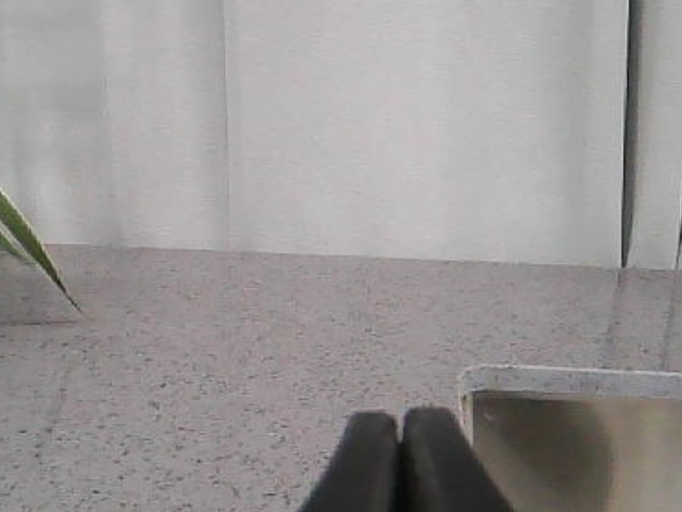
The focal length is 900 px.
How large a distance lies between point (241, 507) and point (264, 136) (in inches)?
12.21

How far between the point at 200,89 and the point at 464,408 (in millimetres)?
296

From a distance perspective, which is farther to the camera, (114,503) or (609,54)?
(609,54)

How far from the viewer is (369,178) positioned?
0.606 m

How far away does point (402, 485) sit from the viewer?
0.096m

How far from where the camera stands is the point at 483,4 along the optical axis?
565mm

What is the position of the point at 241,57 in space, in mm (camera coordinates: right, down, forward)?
(-65, -129, 591)

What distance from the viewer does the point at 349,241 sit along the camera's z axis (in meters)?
0.624

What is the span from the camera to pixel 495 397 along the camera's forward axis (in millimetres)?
456

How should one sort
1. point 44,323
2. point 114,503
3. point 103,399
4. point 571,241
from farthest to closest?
point 571,241
point 44,323
point 103,399
point 114,503

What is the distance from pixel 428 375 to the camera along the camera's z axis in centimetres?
45.8

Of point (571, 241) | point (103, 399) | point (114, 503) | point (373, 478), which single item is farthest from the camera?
point (571, 241)

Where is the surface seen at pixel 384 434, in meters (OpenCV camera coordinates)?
(0.005, 0.021, 0.106)

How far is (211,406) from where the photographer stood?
426 mm

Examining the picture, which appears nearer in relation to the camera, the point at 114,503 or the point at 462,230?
the point at 114,503

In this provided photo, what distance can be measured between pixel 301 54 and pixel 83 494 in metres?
0.326

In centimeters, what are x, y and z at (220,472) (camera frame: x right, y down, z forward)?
(-4.9, 8.8, 37.4)

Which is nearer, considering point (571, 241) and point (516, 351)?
point (516, 351)

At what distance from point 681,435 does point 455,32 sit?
282 mm

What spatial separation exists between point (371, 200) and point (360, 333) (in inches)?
5.16

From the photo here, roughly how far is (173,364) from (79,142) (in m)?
0.230

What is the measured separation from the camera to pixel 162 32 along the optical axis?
0.596 metres

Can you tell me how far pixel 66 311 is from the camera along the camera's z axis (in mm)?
538
